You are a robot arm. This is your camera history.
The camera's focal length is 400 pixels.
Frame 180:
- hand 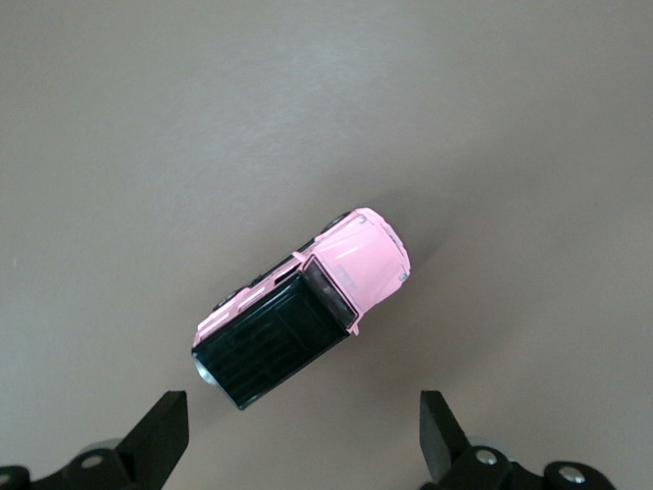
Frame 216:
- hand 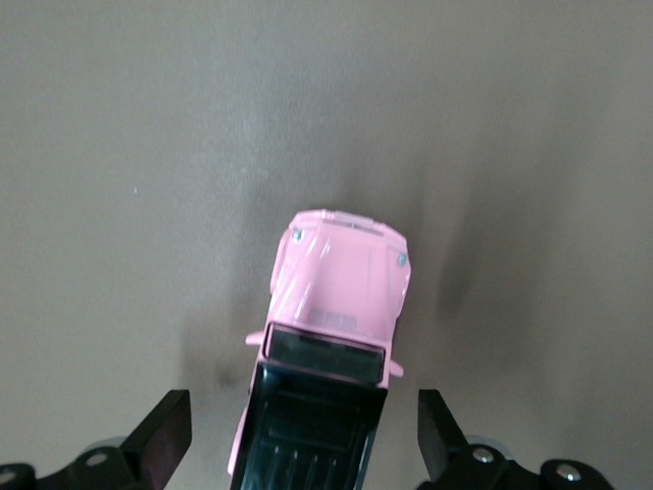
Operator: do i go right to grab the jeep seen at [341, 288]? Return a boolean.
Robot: True
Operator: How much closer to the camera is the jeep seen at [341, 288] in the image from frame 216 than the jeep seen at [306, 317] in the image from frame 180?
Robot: 59mm.
